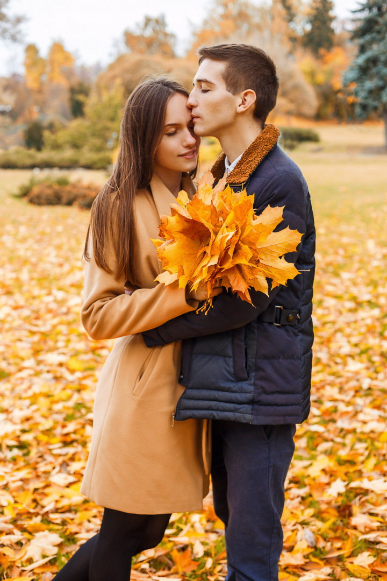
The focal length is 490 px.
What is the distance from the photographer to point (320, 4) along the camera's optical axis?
2491 cm

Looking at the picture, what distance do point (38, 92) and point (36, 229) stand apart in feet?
98.3

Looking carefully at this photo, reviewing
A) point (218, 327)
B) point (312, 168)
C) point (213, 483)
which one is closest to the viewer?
point (218, 327)

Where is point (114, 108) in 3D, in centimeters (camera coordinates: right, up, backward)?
(-286, 654, -1773)

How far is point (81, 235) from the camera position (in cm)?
992

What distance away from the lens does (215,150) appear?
1509cm

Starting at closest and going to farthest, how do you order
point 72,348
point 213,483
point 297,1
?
1. point 213,483
2. point 72,348
3. point 297,1

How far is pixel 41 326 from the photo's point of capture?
589 cm

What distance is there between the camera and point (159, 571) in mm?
2586

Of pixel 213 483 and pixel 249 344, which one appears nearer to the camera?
pixel 249 344

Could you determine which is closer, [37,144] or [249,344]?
[249,344]

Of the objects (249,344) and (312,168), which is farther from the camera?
(312,168)

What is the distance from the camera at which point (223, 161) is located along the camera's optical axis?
2.08 m

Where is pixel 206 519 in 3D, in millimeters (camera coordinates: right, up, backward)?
(76, -1376, -2953)

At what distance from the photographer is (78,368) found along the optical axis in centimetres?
487

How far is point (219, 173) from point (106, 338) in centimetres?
84

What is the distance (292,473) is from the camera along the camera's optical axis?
3352 mm

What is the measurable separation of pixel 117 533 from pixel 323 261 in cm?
681

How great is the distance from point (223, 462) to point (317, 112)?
75.7 feet

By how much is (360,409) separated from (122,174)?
3.03m

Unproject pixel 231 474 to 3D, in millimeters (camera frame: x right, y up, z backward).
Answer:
(143, -683, -1831)

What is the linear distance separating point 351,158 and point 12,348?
14.1 m

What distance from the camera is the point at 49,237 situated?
9.72 meters
